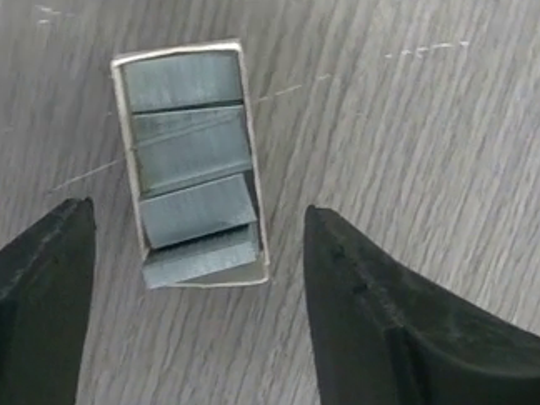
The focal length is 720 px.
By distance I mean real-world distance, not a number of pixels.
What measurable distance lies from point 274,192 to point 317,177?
11 millimetres

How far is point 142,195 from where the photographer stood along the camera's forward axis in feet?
0.559

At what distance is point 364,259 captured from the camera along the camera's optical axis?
110mm

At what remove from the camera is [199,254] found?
0.556 feet

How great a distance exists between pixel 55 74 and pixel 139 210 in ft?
0.129

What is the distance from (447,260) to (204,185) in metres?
0.067

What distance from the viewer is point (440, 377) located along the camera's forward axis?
0.064m

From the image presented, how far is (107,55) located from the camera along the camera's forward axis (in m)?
0.170

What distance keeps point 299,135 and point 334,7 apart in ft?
0.106

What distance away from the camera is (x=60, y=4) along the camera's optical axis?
0.165 m

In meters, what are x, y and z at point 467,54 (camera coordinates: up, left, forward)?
(0.036, -0.047, 0.173)

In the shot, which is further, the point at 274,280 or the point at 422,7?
the point at 274,280

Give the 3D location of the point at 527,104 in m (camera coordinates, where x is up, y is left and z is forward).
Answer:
(0.024, -0.062, 0.178)

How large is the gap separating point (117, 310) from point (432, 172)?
0.089m

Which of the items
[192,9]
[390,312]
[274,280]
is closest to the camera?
[390,312]

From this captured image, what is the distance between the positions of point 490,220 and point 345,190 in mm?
37

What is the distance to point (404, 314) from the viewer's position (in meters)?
0.089

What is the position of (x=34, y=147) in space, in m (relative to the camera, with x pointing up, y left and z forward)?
(0.014, 0.060, 0.177)

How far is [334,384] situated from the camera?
113 millimetres

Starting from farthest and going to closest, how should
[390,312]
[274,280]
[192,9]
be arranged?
[274,280]
[192,9]
[390,312]

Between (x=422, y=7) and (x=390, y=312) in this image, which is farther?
(x=422, y=7)

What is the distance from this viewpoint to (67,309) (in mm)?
118

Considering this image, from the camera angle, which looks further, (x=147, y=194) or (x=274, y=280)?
(x=274, y=280)
